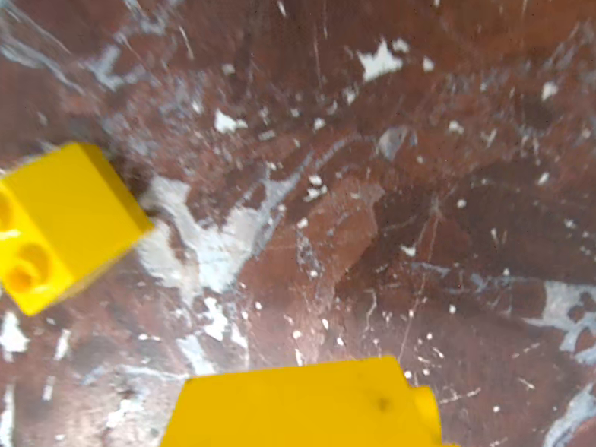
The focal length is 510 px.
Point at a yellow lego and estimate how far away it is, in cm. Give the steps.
Pixel: (52, 223)
Edge pixels: (15, 168), (93, 277)
Size in the image = sqrt((93 - 15)**2 + (277 - 168)**2) = 134 px
Physical size ~ 3.4 cm
Distance from the camera = focal length * physical size / size in the image = 510 * 3.4 / 134 = 12.9 cm
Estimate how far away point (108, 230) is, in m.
0.144
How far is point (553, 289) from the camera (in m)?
0.161
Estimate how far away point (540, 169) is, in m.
0.158
